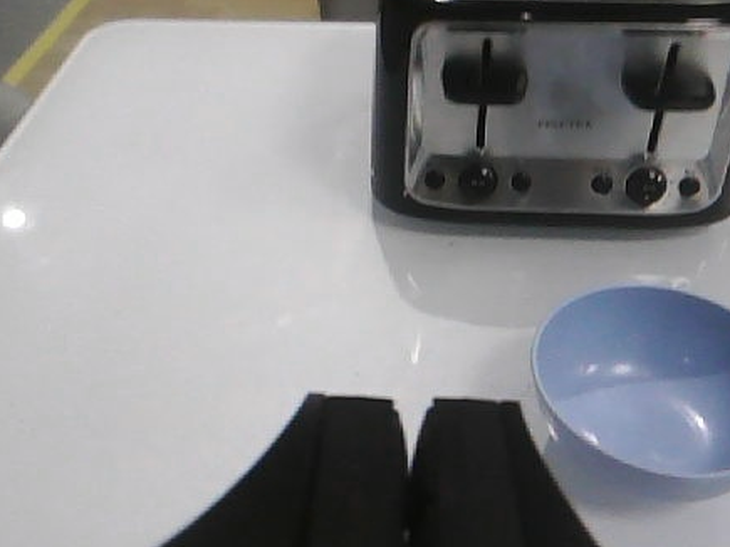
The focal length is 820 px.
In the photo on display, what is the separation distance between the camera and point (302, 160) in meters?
0.68

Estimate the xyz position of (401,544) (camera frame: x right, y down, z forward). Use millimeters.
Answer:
(4, 27, 84)

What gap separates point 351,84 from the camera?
30.44 inches

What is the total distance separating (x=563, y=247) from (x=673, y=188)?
85 millimetres

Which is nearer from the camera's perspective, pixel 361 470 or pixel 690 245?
pixel 361 470

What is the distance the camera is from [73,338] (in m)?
0.53

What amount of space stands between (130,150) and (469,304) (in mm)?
327

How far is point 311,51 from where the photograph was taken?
82.5 centimetres

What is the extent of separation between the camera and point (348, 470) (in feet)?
0.32

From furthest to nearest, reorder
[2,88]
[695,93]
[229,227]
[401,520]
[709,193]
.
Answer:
[2,88]
[229,227]
[709,193]
[695,93]
[401,520]

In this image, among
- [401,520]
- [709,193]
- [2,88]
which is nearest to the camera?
[401,520]

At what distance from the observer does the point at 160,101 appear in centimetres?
75.3

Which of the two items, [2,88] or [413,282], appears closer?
[413,282]

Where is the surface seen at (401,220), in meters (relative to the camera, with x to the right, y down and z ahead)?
(0.028, -0.039, 0.611)

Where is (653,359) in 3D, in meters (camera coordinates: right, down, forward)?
(0.168, 0.050, 0.472)

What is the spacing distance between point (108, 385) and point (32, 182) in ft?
0.78

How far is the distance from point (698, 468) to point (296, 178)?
0.37 meters

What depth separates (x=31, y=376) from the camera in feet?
1.66

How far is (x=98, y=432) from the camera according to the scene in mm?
472

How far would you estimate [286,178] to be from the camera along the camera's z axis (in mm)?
657

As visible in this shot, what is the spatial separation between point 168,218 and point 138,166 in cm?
7.8

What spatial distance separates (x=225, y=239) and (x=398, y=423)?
0.51 metres

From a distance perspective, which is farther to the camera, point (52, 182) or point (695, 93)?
point (52, 182)
